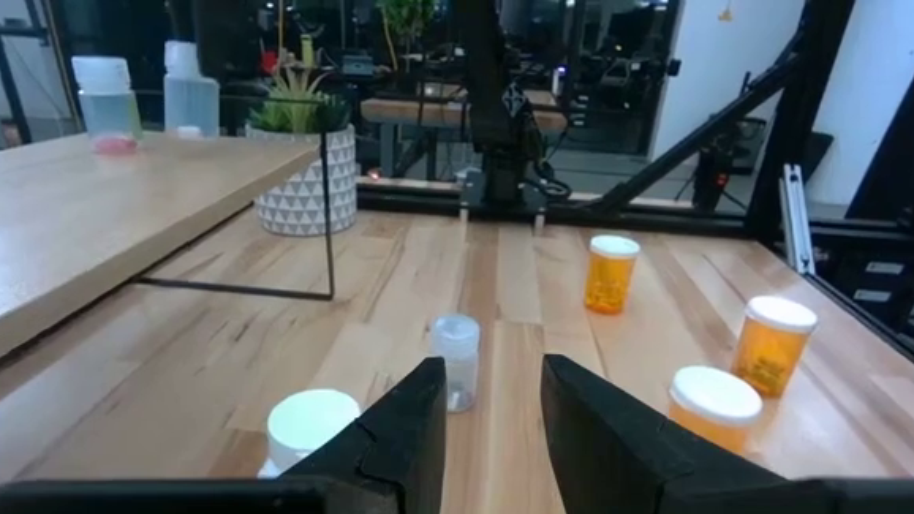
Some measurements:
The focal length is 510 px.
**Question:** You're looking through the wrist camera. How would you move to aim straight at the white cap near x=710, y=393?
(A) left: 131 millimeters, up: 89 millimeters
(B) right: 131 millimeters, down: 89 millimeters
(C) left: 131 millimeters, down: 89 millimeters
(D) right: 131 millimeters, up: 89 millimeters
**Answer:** (B)

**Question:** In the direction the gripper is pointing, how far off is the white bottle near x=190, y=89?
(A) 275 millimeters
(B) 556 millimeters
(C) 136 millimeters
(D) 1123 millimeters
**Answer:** (A)

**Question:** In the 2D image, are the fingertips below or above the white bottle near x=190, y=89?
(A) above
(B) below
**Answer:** (B)

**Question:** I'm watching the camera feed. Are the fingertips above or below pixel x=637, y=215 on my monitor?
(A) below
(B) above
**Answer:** (A)

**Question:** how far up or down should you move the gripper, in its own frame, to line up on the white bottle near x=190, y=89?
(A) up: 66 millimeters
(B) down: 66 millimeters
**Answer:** (A)

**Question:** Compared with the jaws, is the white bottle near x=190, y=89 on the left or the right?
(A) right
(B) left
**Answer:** (B)

